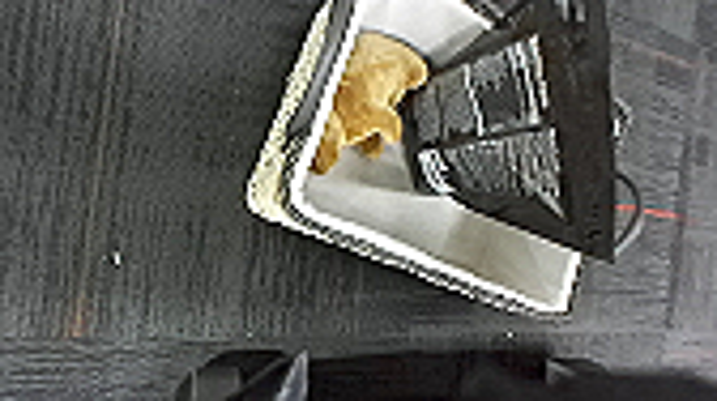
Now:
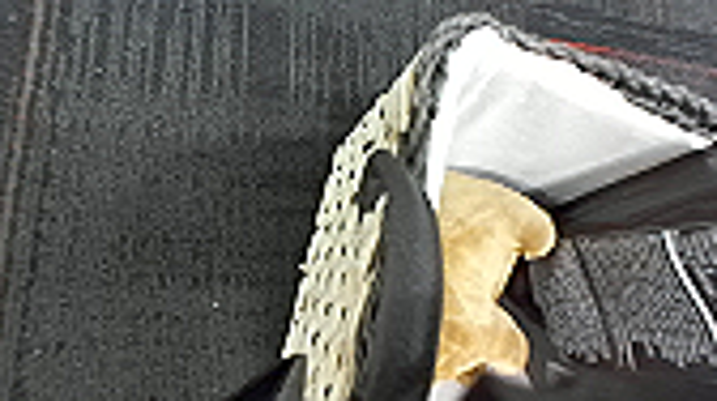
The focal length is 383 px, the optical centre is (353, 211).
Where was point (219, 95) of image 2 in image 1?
out of view
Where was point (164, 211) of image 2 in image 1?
[210, 33]
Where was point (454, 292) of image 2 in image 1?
[372, 93]
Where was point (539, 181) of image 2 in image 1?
[430, 47]
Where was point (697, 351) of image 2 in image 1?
[471, 127]
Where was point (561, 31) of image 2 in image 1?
out of view
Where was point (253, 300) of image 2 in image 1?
[259, 100]
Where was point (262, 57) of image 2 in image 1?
out of view
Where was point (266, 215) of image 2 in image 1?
[271, 50]
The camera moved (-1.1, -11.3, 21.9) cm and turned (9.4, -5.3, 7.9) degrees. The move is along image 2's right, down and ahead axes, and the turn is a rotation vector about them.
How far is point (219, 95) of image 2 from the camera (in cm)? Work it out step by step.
Same point in image 1: out of view, so can't triangulate
Estimated depth ≈ 30.5 cm
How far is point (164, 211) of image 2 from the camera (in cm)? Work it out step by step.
Same point in image 1: (210, 33)
Lens distortion: small
Without the rotation = (210, 33) rotated by (-9.4, 5.3, -7.9) degrees = (239, 125)
Shift in y = 125 − 211 = -86 px
Pixels from centre = 125 − 211 = -86 px
Depth = (focal length × move down − pixels from centre × move ahead) ÷ shift = (383 × (-11.3) − (-86) × 21.9) ÷ (-86) = (-4327.9 − (-1883.4)) ÷ (-86) = -2444.5 ÷ (-86) = 28.4 cm
